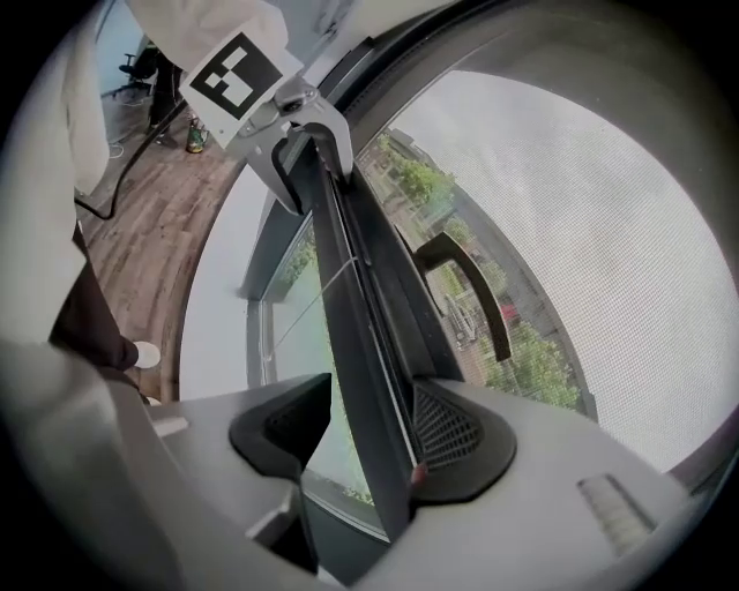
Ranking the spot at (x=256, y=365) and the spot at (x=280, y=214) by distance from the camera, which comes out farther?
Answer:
spot at (x=256, y=365)
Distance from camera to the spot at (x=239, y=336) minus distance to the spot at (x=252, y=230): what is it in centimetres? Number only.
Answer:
-29.0
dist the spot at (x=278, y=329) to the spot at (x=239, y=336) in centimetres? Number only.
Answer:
20.8
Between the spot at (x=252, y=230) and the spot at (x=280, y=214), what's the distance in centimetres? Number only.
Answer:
75.5
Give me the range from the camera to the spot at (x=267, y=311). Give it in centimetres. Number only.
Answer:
81.5
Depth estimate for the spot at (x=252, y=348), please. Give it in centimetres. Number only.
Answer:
72.0
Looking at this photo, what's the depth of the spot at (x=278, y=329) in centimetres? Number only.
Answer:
74.7
